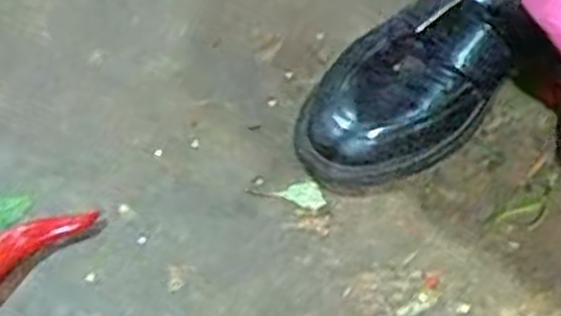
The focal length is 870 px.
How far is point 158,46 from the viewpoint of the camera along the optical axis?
0.574 meters

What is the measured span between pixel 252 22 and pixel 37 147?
16.0cm

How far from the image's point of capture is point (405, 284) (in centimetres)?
45.9

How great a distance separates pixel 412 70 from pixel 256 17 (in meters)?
0.139

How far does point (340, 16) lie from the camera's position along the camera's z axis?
1.907 ft

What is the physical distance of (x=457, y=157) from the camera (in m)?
0.505

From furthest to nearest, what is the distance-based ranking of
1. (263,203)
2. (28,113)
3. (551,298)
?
(28,113) > (263,203) > (551,298)

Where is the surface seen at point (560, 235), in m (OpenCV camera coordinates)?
(0.153, 0.042, 0.470)

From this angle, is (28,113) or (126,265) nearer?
(126,265)

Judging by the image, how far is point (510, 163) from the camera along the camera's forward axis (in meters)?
0.502

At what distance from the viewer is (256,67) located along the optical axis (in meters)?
0.556

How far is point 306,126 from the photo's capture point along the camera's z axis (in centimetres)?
50.1

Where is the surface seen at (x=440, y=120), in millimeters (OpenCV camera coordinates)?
(89, -21, 483)

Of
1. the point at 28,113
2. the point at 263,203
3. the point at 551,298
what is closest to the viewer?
the point at 551,298

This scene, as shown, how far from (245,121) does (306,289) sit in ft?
0.398

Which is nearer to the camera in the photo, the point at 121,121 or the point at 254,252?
the point at 254,252

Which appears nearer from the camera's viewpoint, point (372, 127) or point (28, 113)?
point (372, 127)

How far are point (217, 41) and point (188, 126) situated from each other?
0.071m

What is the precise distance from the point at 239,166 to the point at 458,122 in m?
0.129

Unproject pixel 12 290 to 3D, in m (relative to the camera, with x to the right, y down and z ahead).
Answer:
(-0.144, 0.071, 0.466)

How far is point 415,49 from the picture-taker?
0.491 m

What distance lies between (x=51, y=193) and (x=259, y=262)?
0.131 m

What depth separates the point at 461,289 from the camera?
1.492 feet
